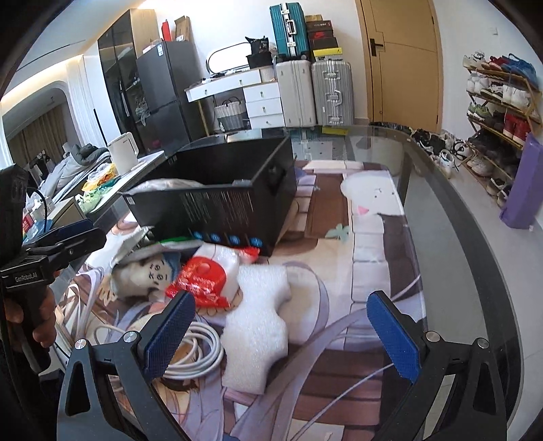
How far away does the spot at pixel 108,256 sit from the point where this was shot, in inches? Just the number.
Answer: 8.9
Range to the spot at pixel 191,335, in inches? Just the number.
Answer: 5.1
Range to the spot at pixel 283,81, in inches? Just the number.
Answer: 58.6
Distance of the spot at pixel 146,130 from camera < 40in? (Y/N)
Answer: N
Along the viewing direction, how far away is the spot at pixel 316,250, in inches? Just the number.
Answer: 7.4
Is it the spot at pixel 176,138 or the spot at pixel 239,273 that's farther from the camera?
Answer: spot at pixel 176,138
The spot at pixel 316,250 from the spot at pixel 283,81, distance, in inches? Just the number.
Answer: 74.7
